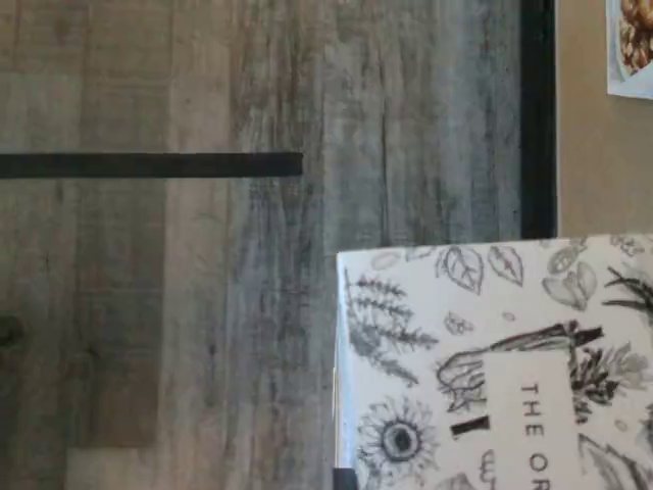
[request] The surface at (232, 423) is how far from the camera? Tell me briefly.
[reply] From the lens, the surface at (232, 423) is about 0.450 m away.
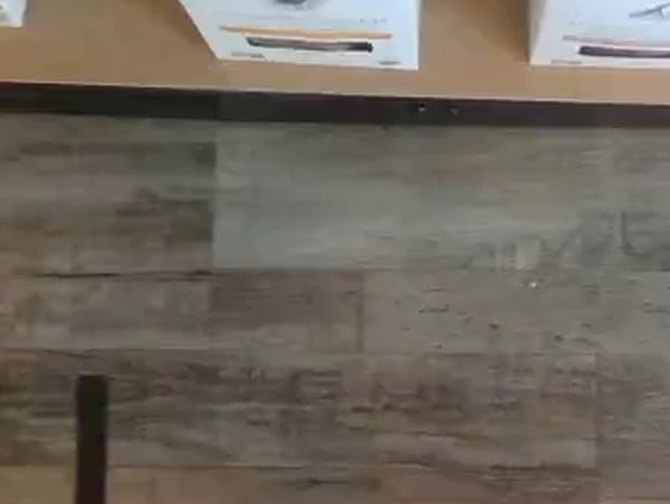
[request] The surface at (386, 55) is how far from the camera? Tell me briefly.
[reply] From the lens, the surface at (386, 55) is about 0.666 m away.
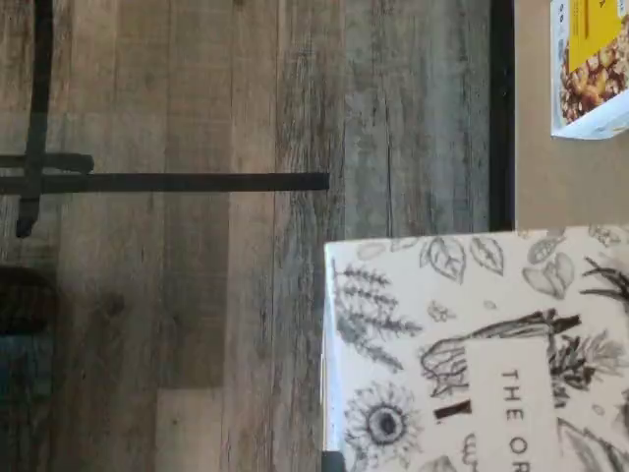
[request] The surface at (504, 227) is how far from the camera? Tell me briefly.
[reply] From the lens, the surface at (504, 227) is about 0.588 m away.
